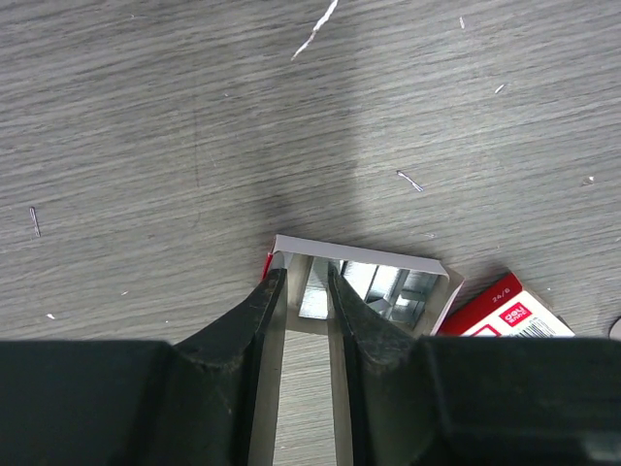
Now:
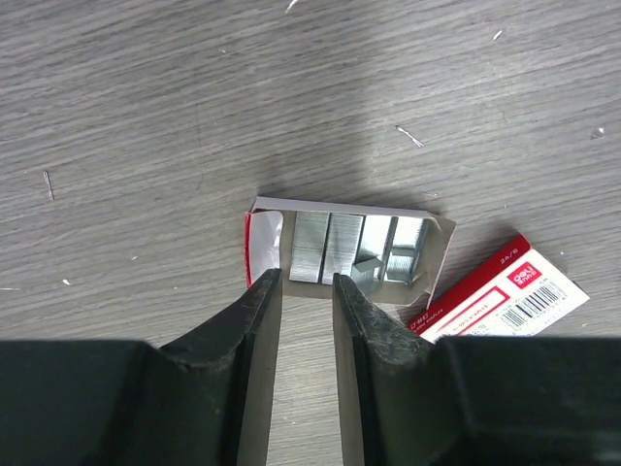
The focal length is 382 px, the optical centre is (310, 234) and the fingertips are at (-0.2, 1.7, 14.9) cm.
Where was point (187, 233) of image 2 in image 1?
[182, 269]
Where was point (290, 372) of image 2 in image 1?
[282, 400]
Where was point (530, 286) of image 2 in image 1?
[520, 324]
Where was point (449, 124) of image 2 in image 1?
[449, 170]
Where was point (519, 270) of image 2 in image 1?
[511, 309]
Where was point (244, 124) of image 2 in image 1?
[244, 166]
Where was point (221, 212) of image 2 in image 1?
[217, 249]
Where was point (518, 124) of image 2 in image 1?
[514, 171]
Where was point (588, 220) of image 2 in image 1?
[575, 260]
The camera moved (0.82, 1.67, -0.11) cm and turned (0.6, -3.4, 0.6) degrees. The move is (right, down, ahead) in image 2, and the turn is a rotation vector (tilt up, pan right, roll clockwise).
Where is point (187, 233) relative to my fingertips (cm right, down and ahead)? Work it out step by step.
In image 1: (182, 269)
Lens distortion: small
With the camera's turn undone = (182, 269) rotated by (-0.6, 3.4, -0.6) degrees = (207, 274)
Disparity in y = 274 − 233 = 41 px
Pixels from centre = 274 − 234 = 40 px
Depth = (focal length × move down − pixels from centre × move ahead) ÷ disparity = (382 × 1.67 − 40 × (-0.11)) ÷ 41 = (637.94 − (-4.4)) ÷ 41 = 642.34 ÷ 41 = 15.7 cm
Right of the camera = (x − centre x) × depth ÷ focal length = (187 − 310) × 15.7 ÷ 382 = -5.1 cm
Down from the camera = (y − centre y) × depth ÷ focal length = (233 − 234) × 15.7 ÷ 382 = 0.0 cm
From the fingertips = (right, down, depth) − fingertips = (-5.1, 0.0, 15.7) − (-0.2, 1.7, 14.9) = (-4.9, -1.7, 0.8) cm
Between the fingers? no
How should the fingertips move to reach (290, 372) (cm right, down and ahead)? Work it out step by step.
In image 1: (282, 400)
Lens distortion: small
With the camera's turn undone = (282, 400) rotated by (-0.6, 3.4, -0.6) degrees = (306, 405)
Disparity in y = 405 − 372 = 33 px
Pixels from centre = 405 − 234 = 171 px
Depth = (focal length × move down − pixels from centre × move ahead) ÷ disparity = (382 × 1.67 − 171 × (-0.11)) ÷ 33 = (637.94 − (-18.81)) ÷ 33 = 656.75 ÷ 33 = 19.9 cm
Right of the camera = (x − centre x) × depth ÷ focal length = (290 − 310) × 19.9 ÷ 382 = -1.0 cm
Down from the camera = (y − centre y) × depth ÷ focal length = (372 − 234) × 19.9 ÷ 382 = 7.2 cm
From the fingertips = (right, down, depth) − fingertips = (-1.0, 7.2, 19.9) − (-0.2, 1.7, 14.9) = (-0.8, 5.5, 5.0) cm
Between the fingers? no
